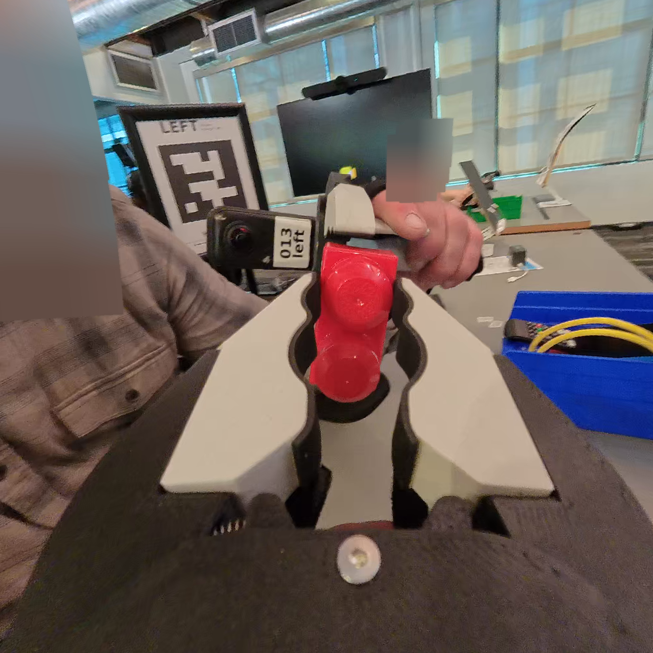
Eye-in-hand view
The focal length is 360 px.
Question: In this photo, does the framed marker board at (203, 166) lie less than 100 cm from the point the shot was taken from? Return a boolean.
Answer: true

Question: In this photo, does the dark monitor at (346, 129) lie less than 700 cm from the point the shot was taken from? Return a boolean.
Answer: true

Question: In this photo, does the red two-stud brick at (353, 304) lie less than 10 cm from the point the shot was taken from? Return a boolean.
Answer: false

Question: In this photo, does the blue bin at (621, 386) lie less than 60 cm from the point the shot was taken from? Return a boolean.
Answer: true

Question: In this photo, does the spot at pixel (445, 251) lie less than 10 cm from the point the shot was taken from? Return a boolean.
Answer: false

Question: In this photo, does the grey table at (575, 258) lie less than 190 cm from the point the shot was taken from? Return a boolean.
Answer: true

